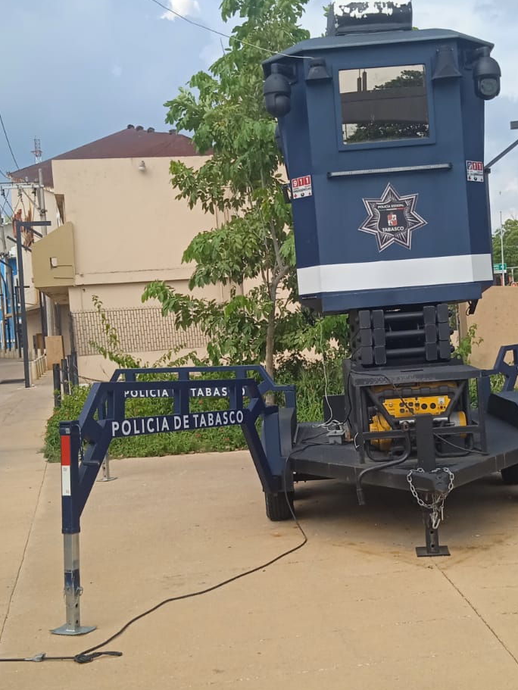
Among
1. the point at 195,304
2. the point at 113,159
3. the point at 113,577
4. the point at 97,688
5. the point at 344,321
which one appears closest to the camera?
the point at 97,688

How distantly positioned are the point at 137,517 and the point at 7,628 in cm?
348

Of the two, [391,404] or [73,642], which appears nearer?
[73,642]

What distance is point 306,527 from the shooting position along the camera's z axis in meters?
9.79

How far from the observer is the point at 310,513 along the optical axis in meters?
10.4

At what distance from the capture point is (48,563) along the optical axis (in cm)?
925

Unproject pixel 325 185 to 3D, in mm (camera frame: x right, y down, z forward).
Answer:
(560, -1341, 9330)

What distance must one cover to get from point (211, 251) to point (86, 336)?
36.0 ft

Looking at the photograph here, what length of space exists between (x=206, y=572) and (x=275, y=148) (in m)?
8.56

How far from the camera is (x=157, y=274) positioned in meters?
26.1

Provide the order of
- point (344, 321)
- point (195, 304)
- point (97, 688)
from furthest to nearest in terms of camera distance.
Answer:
point (195, 304)
point (344, 321)
point (97, 688)

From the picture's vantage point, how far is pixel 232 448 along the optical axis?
15.4m

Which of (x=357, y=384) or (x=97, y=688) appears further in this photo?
(x=357, y=384)

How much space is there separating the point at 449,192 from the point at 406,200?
376 mm

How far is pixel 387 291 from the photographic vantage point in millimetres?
9322

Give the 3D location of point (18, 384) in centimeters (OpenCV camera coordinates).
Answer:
(-840, 138, 3934)

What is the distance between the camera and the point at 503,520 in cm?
939

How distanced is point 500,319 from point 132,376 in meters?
10.2

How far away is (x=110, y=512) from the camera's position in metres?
11.3

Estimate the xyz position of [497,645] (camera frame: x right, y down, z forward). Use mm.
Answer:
(1339, 1686, 6146)

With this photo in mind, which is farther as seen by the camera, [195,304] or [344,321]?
[195,304]

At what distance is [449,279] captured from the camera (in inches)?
367

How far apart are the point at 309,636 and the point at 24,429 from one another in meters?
15.3
